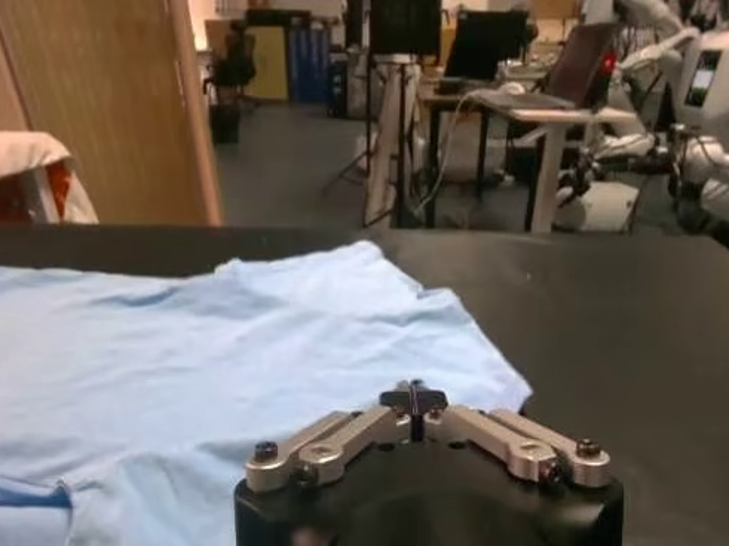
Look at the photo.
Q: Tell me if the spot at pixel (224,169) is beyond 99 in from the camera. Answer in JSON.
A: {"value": true}
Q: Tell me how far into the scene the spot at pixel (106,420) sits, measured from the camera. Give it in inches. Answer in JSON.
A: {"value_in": 11.6}
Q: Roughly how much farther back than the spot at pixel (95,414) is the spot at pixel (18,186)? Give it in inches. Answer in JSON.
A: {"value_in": 32.9}
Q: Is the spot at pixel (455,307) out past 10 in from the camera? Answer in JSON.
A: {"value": true}
